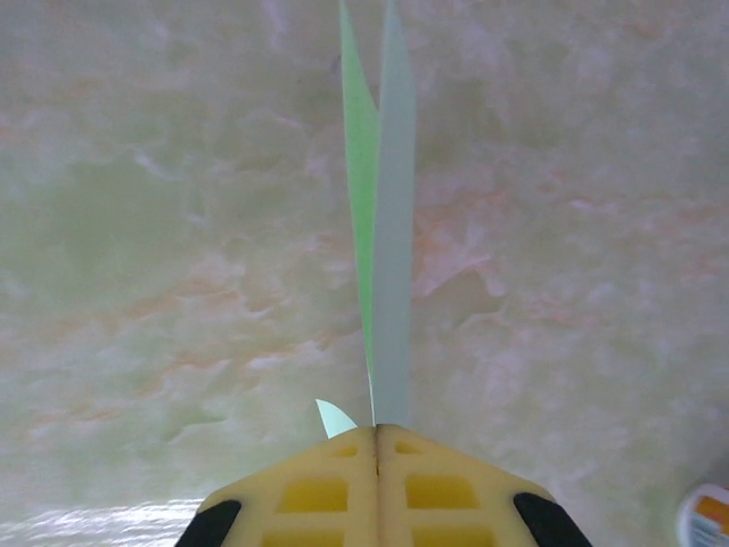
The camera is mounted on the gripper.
sensor-to-pixel x=109, y=228 distance	7.9 inches
measured depth of pixel x=27, y=97	7.6 inches
depth at pixel x=311, y=123	9.0 inches
pixel x=63, y=219 depth	7.7 inches
pixel x=587, y=188 depth value	10.7 inches
